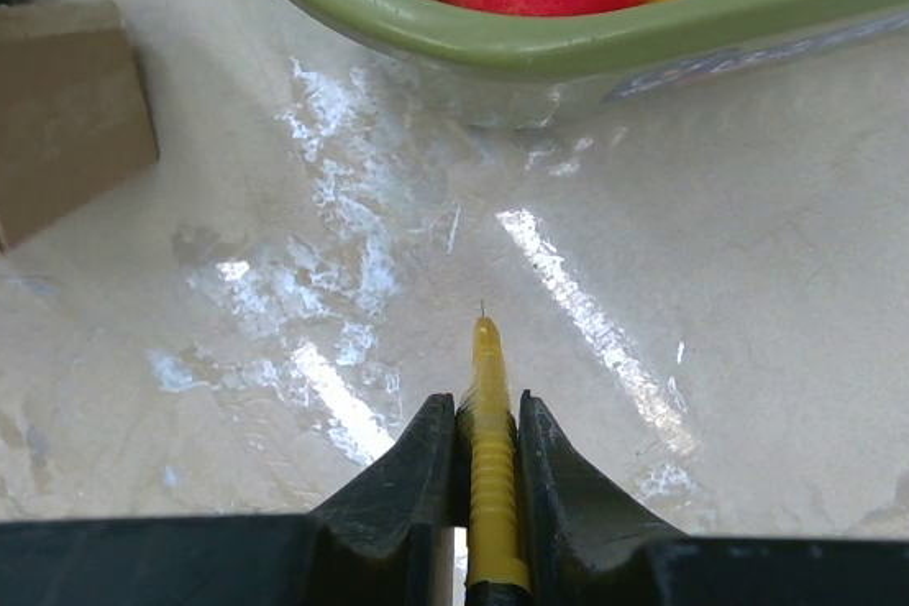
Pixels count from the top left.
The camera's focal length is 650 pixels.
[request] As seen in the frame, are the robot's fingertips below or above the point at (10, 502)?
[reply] above
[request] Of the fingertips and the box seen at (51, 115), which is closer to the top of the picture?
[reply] the box seen at (51, 115)
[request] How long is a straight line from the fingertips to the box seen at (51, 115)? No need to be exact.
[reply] roughly 0.18 m
